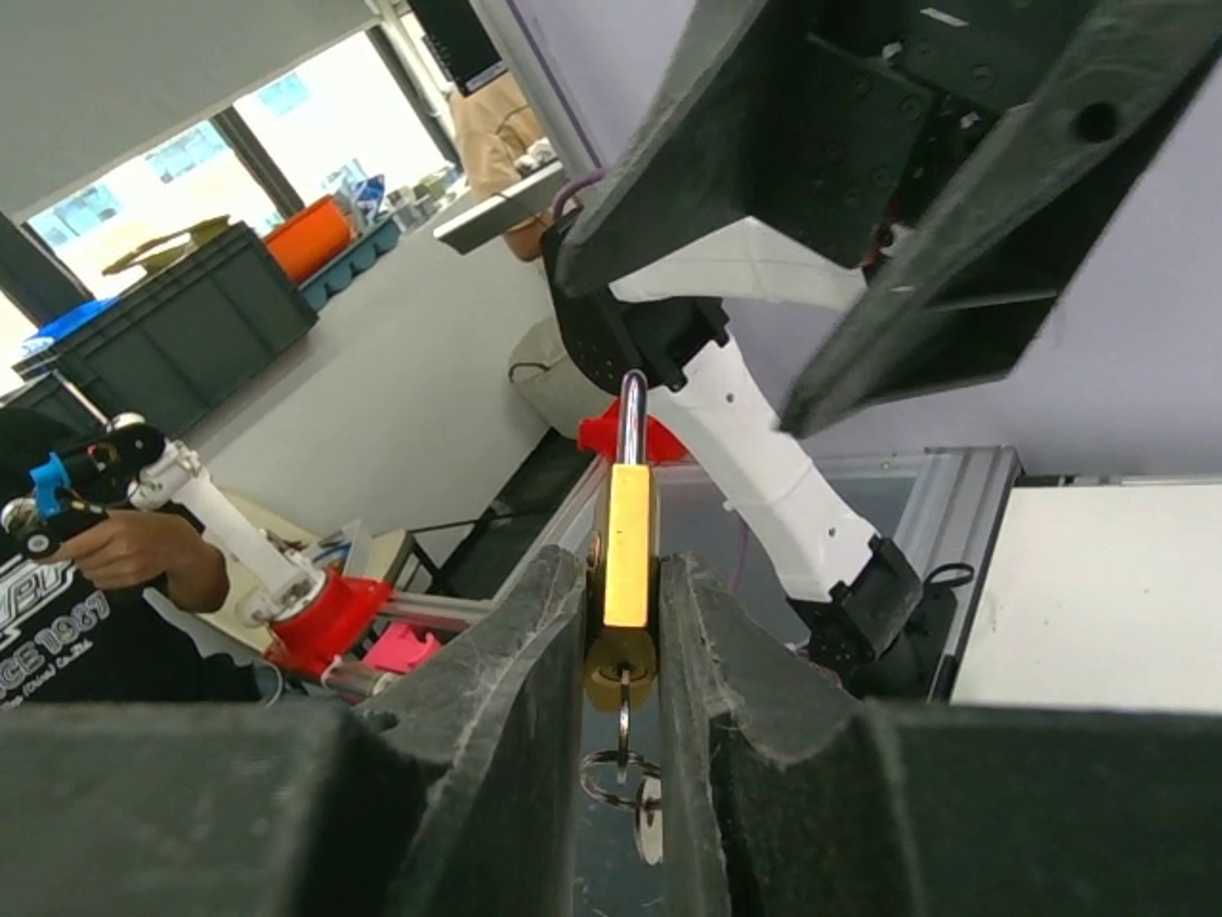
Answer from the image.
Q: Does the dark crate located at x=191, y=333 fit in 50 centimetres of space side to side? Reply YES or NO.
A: YES
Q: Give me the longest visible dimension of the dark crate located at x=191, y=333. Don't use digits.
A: fifty-seven centimetres
